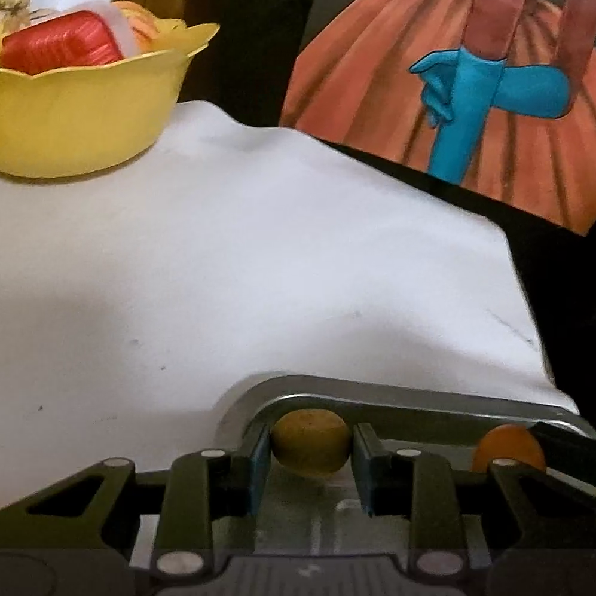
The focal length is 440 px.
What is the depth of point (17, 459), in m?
0.146
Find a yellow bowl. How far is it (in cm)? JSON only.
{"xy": [68, 121], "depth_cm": 21.7}
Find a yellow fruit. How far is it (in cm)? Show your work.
Position in the image: (311, 442)
Edge pixels: (311, 409), (311, 476)
Apparent size = 476 - 409 = 67 px
Physical size ~ 2.4 cm
Depth = focal length * physical size / apparent size = 440 * 2.4 / 67 = 15.8 cm
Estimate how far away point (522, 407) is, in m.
0.213
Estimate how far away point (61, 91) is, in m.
0.194
